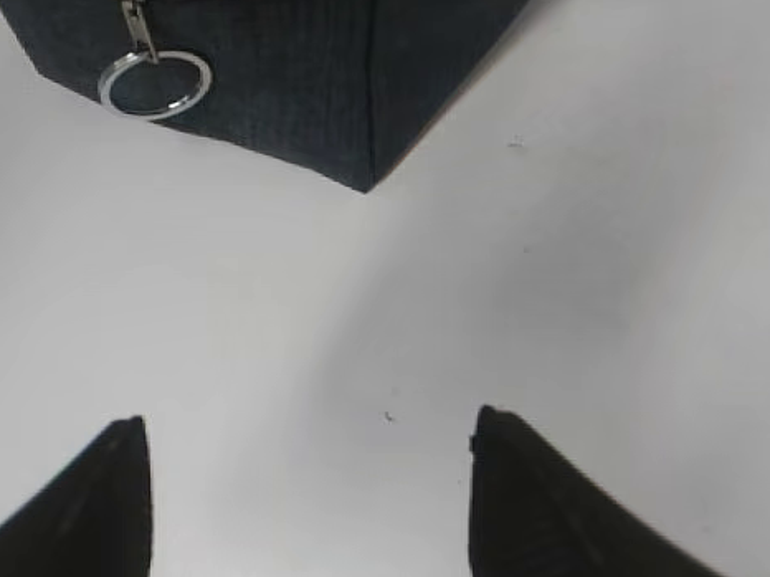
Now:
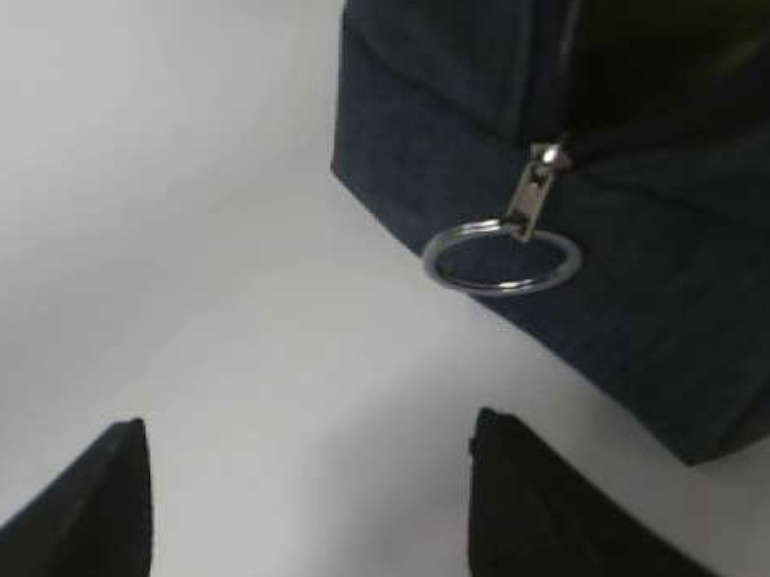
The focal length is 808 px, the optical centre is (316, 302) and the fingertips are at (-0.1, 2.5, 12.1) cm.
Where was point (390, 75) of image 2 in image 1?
out of view
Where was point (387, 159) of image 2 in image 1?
[51, 39]
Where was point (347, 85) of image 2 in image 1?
out of view
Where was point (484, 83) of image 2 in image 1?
out of view
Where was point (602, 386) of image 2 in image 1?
[280, 156]
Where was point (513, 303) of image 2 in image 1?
[192, 118]
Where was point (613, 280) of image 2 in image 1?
[233, 72]
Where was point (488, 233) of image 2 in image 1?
[131, 64]
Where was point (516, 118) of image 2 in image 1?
out of view
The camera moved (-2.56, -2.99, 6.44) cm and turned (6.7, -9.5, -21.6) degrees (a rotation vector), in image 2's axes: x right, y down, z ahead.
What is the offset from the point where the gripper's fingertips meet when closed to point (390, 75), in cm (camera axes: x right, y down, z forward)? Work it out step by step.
Match in image 1: out of view, so can't triangulate
Estimated depth ~ 15.3 cm
Right of the camera = (x - centre x) * depth / focal length = (390 - 316) * 15.3 / 808 = 1.4 cm
Down from the camera = (y - centre y) * depth / focal length = (75 - 302) * 15.3 / 808 = -4.3 cm
Offset = (right, down, depth) - fingertips = (1.4, -4.3, 15.3) - (-0.1, 2.5, 12.1) = (1.5, -6.8, 3.2) cm
If I closed now, would that point be between the fingertips? no
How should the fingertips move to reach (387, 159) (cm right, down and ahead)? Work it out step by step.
Match in image 1: (51, 39)
Lens distortion: small
With the camera's turn undone = (51, 39) rotated by (-6.7, 9.5, 21.6) degrees = (286, 95)
Disparity in x = 286 - 387 = -101 px
Pixels from centre = 286 - 316 = -30 px
Depth = (focal length * move right - pixels from centre * move ahead) / disparity = (808 * (-2.56) - (-30) * 6.44) / (-101) = (-2068.48 - (-193.2)) / (-101) = -1875.28 / (-101) = 18.6 cm
Right of the camera = (x - centre x) * depth / focal length = (387 - 316) * 18.6 / 808 = 1.6 cm
Down from the camera = (y - centre y) * depth / focal length = (159 - 302) * 18.6 / 808 = -3.3 cm
Offset = (right, down, depth) - fingertips = (1.6, -3.3, 18.6) - (-0.1, 2.5, 12.1) = (1.7, -5.8, 6.5) cm
If I closed now, would that point be between the fingertips? no
